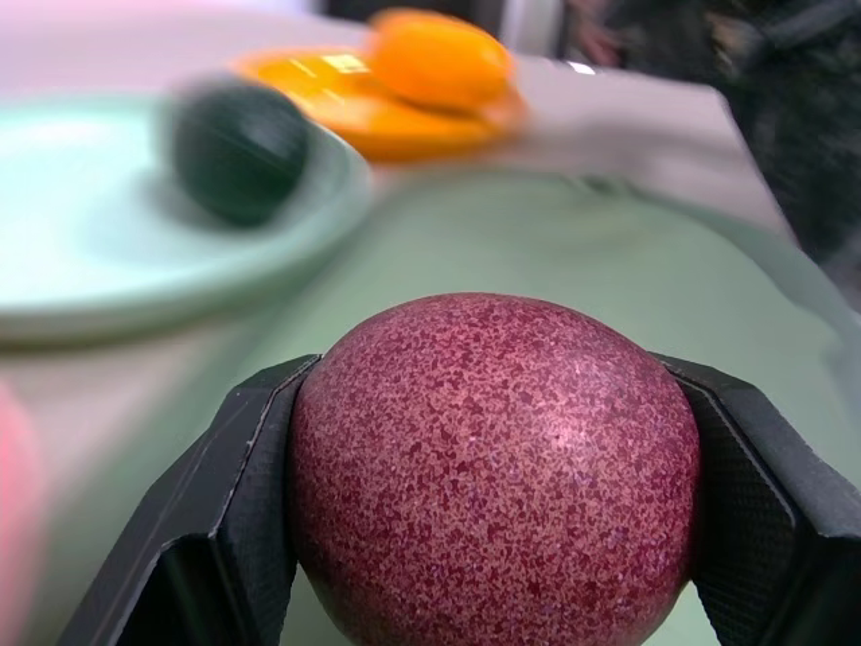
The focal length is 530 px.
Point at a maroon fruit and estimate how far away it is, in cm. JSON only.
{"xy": [494, 458], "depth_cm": 6.3}
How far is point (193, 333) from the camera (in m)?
0.162
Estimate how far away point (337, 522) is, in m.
0.067
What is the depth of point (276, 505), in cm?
7.2
